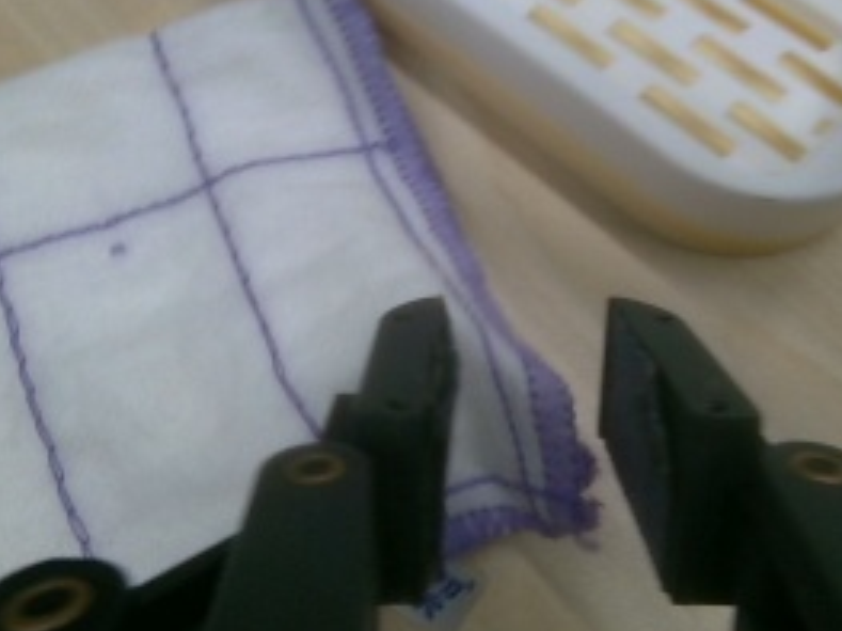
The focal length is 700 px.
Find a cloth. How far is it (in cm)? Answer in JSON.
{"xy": [104, 254], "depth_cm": 14.7}
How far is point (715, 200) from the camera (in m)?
0.126
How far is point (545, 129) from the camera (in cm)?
14.6
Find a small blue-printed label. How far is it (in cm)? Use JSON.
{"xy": [440, 613], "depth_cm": 12.3}
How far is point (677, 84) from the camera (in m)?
0.143
